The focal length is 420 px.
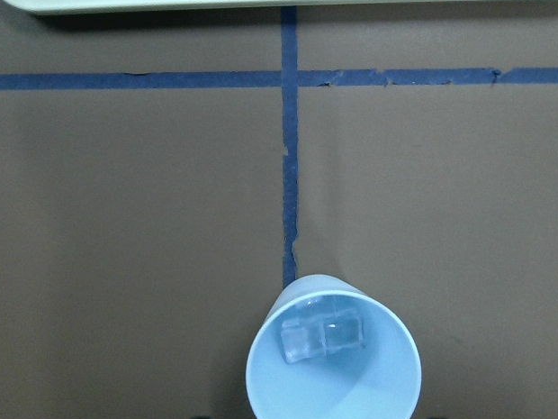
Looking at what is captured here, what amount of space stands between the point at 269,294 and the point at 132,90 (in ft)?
0.502

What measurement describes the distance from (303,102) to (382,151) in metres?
0.057

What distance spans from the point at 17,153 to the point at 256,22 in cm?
17.1

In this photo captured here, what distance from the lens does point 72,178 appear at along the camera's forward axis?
262 mm

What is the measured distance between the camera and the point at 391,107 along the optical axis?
0.840 feet

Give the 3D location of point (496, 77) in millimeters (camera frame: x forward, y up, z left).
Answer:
(254, 81, -134)

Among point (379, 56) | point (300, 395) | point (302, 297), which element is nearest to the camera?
point (302, 297)

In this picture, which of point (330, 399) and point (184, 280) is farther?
point (184, 280)

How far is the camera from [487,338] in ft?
0.863

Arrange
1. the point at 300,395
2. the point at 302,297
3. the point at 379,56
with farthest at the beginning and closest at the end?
the point at 379,56 > the point at 300,395 > the point at 302,297

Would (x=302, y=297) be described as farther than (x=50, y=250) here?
No

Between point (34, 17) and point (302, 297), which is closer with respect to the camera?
point (302, 297)

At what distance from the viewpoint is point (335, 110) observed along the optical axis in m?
0.257

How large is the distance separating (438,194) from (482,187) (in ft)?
0.091

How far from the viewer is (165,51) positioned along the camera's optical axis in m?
0.256

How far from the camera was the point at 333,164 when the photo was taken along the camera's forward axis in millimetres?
259

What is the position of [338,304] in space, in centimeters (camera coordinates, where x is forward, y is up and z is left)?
(25.7, -5.8, -3.7)

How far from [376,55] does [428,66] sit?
0.107 feet

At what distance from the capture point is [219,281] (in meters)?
0.264

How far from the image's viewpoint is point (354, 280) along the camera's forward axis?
0.263 m

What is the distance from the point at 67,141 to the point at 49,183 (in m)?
0.029

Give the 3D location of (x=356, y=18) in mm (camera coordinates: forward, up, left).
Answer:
(253, 117, -48)

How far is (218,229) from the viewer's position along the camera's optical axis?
26.2 cm
